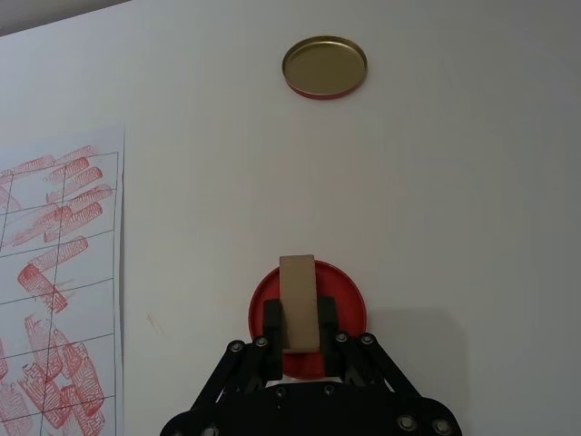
Pick the nearer of the small pale beige wooden stamp at (299, 301) and the flat brass-coloured round disc at (326, 66).
small pale beige wooden stamp
I need to know if the spot at pixel (333, 409) is closer than 7.1 cm to the camera. Yes or no?
No.
Between the flat brass-coloured round disc at (326, 66) and the small pale beige wooden stamp at (299, 301), how far is it? (Unit: centimeters)
20.0
distance camera the spot at pixel (142, 104)
(Unit: centimeters)
28.1
Can you tell me which is farther away, the spot at pixel (419, 364) or the spot at pixel (144, 254)?
spot at pixel (144, 254)
How far does the spot at pixel (224, 18) lie from the point of view of this shot? (Unit: centimeters)
32.0
Which is nearer to the camera, would you say: the spot at pixel (58, 211) or the spot at pixel (315, 298)?
spot at pixel (315, 298)
